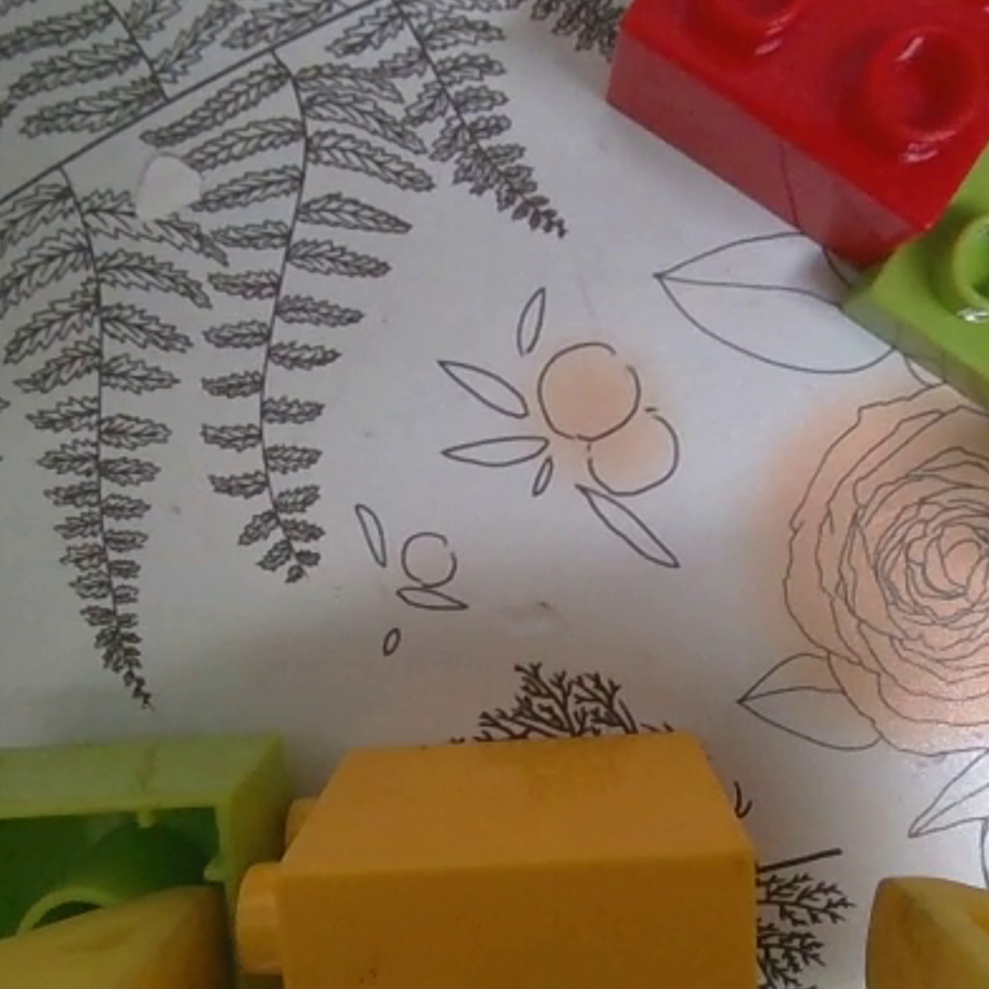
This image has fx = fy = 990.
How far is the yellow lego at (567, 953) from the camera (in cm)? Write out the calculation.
Real size ≈ 4.0 cm
Endpoints: (241, 958), (753, 951)
Size in pixels = √((753 − 241)² + (958 − 951)²) = 512 px
Depth = focal length × real size / size in pixels = 990 × 4.0 / 512 = 7.7 cm
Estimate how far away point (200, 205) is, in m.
0.10
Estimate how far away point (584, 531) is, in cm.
10.6
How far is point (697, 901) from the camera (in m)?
0.07
